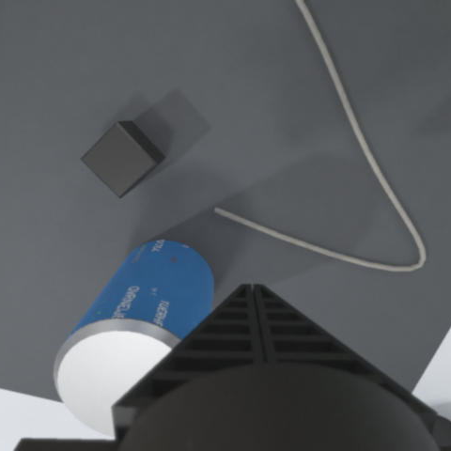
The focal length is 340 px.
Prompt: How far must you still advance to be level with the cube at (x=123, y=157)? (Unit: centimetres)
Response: Around 7.0cm forward.

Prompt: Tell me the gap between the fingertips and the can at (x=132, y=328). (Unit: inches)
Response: Roughly 2.3in.

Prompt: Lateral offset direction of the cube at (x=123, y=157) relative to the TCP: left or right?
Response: Should be left.

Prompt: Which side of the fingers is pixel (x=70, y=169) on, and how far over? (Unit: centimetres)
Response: Roughly 12.4cm left for pixel (x=70, y=169).

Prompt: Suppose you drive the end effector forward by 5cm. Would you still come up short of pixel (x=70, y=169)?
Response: yes

